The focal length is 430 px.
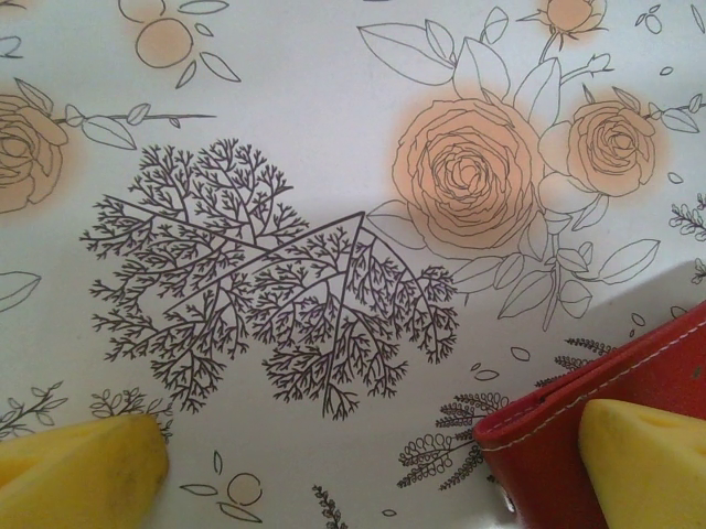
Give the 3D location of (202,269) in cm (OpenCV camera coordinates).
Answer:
(-3.4, 0.1, 9.6)

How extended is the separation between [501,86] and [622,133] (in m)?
0.04

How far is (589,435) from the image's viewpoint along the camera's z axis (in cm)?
9.0

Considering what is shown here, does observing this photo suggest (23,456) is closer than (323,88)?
Yes

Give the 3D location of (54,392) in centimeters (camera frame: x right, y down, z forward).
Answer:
(-6.4, 2.7, 9.0)

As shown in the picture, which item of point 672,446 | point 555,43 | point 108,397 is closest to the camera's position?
point 672,446

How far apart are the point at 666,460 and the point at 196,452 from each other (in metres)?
0.09

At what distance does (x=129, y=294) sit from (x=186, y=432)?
3.3cm

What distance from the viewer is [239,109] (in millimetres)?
99

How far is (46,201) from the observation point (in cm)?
9.2

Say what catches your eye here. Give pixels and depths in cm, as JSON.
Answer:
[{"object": "card holder", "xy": [573, 441], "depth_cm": 9.3}]

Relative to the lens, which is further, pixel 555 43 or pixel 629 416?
pixel 555 43

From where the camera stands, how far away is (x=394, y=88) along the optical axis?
0.345 ft

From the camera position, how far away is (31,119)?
0.09 meters

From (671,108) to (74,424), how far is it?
0.534 ft

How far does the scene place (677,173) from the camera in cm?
11.6

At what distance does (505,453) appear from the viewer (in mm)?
92

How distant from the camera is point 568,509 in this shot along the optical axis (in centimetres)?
9.3
